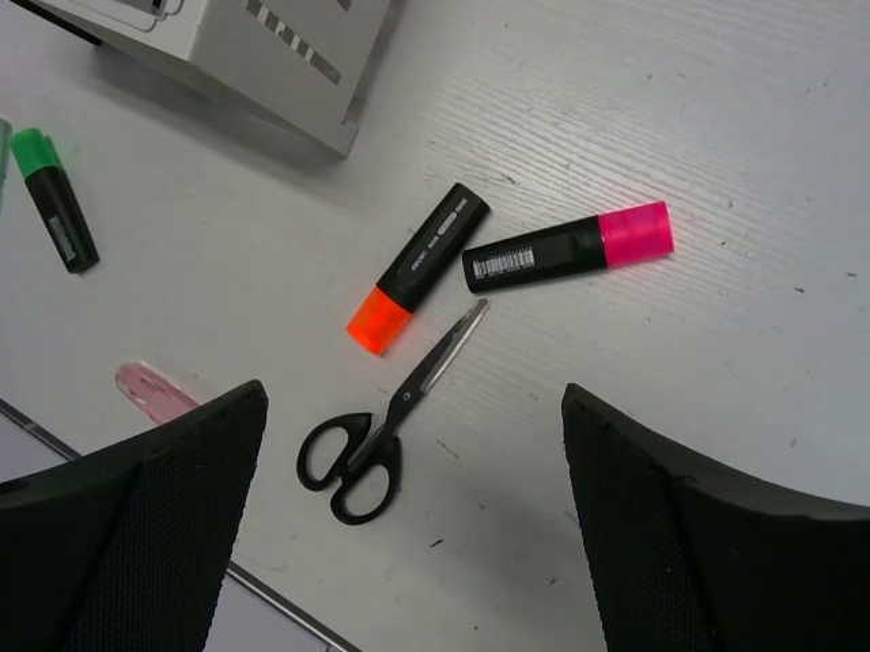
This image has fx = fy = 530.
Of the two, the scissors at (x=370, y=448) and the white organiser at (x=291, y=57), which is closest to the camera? the white organiser
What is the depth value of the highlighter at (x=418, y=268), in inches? 11.4 inches
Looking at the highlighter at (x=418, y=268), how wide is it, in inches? 1.0 inches
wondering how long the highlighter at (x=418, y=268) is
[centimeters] 10.3 centimeters
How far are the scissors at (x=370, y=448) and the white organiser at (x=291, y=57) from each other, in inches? 8.2 inches
